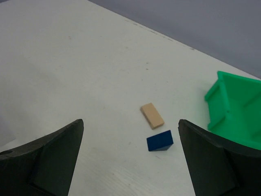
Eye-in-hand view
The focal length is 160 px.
if the hand moves 0.27 meters straight ahead, does it still fall short of the tan plank near <151, 115>
(Y/N)
Answer:
N
Looking down the gripper's axis, how far ahead of the tips is the green bin near <238, 110>?
Answer:
About 0.171 meters
Work out how far left or right the green bin near <238, 110> is from the claw.
Answer:
0.283 meters right
The gripper needs to line up with the tan plank near <151, 115>; what side-to-side move does that take?
Answer:
0.042 meters right
